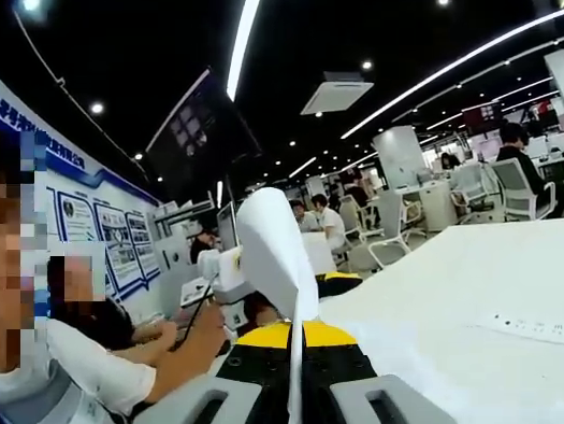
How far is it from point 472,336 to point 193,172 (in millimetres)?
1012

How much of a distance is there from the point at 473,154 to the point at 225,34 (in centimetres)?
430.0

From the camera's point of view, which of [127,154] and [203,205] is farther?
[203,205]

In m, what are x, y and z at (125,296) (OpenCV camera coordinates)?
(-1.916, 0.986, 2.110)

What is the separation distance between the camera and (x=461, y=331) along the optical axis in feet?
0.867

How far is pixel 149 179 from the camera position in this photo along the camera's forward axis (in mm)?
4499

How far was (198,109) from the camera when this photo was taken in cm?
71.9

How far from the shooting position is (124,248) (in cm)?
260.9

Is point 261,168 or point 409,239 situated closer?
point 409,239

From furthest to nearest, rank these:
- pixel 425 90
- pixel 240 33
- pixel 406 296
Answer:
pixel 425 90
pixel 240 33
pixel 406 296

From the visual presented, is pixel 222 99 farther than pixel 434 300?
Yes

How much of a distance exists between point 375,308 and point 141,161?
179.84 inches

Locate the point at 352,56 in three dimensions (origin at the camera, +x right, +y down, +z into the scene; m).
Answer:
(0.987, -2.283, 2.610)

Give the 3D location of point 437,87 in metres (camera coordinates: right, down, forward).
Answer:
(3.470, -2.895, 3.655)

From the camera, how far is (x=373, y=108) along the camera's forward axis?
4303 mm

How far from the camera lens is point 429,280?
509 millimetres

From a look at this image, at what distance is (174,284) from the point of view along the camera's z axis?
1739 mm

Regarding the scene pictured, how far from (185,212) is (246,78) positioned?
3.394 m

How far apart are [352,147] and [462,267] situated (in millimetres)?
5446

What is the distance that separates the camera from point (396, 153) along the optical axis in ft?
16.863

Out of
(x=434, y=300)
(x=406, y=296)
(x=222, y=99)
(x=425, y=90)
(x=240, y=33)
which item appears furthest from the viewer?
(x=425, y=90)

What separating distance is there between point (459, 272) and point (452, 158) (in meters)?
3.872

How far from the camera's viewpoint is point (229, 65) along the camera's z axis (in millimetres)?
1869
